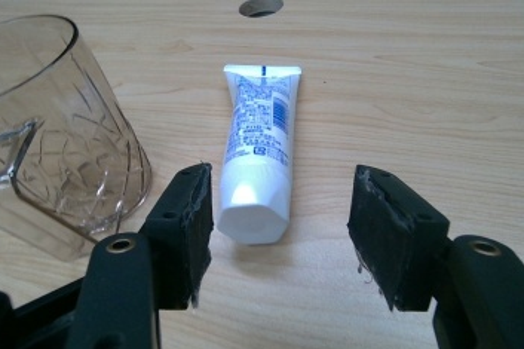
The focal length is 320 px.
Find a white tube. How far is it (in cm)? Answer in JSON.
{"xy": [256, 181], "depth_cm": 15.5}
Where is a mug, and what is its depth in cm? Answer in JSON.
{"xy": [54, 171], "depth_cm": 15.0}
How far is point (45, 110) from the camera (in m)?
0.13
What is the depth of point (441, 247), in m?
0.07
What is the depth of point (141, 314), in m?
0.05
